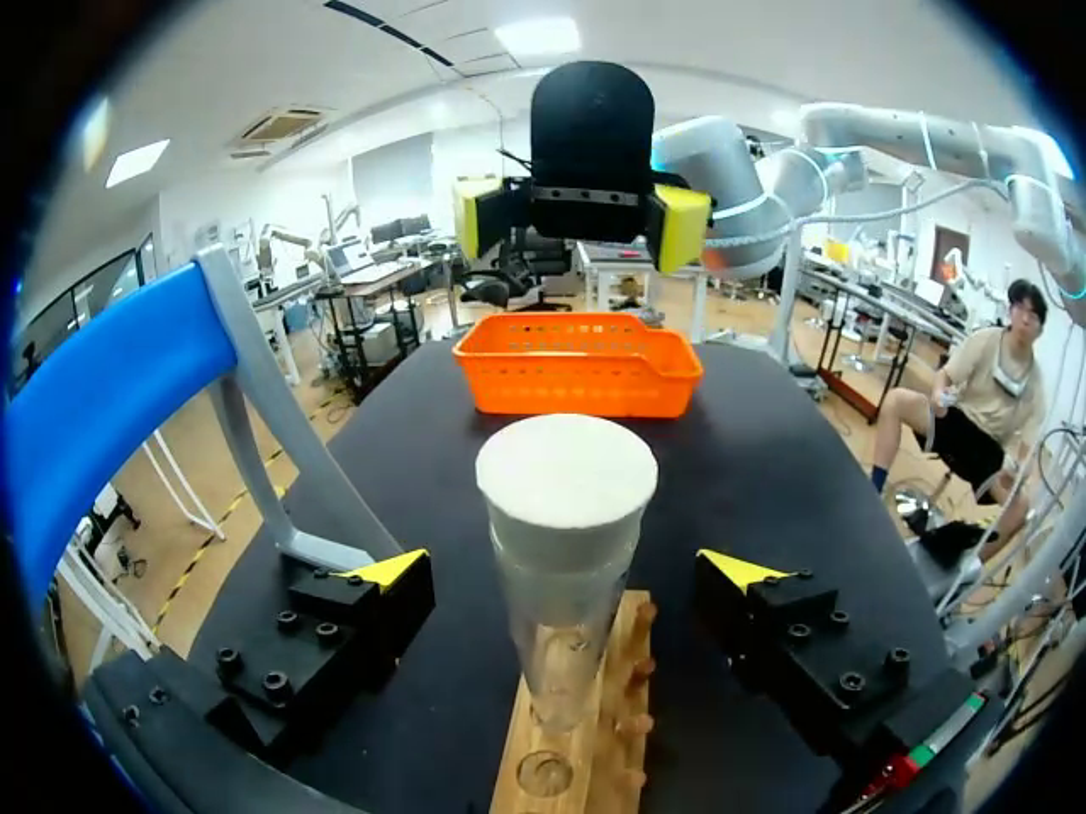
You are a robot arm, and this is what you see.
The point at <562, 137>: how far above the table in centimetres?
29.0 cm.

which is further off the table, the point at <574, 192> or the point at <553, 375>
The point at <574, 192>.

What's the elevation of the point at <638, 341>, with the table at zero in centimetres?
5.5 cm.

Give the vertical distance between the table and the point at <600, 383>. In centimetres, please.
5.3 cm.

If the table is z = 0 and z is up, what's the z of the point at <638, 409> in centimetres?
1.7 cm.

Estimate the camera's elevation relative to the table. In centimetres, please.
24.6 cm.

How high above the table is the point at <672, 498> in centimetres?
0.0 cm.

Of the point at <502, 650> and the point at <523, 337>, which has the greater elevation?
The point at <523, 337>.

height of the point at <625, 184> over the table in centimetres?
26.1 cm.

